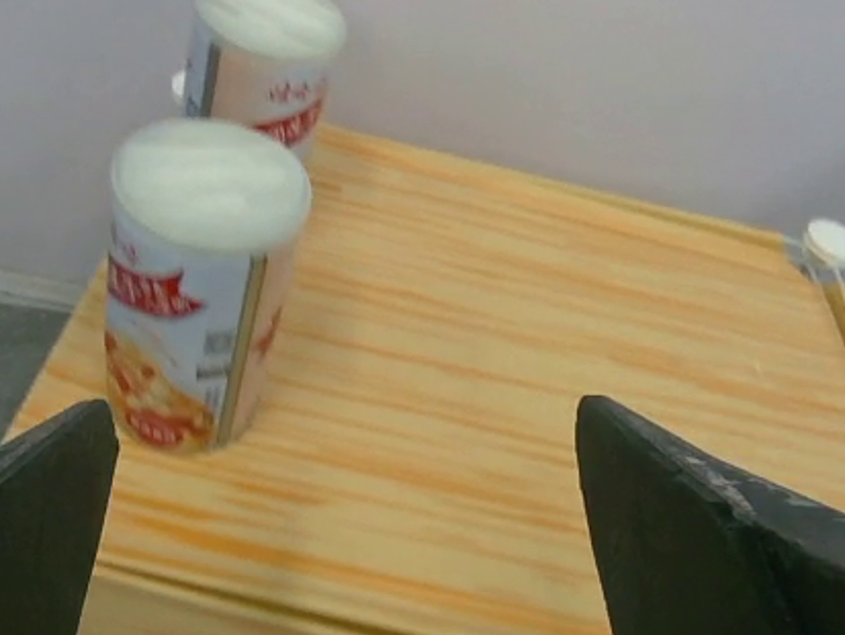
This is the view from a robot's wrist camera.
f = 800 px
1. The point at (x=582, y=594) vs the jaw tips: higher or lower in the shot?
Lower.
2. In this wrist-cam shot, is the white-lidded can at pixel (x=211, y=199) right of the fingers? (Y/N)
N
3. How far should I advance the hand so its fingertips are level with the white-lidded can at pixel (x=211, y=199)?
Approx. 113 mm.
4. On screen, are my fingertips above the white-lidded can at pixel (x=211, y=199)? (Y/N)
N.
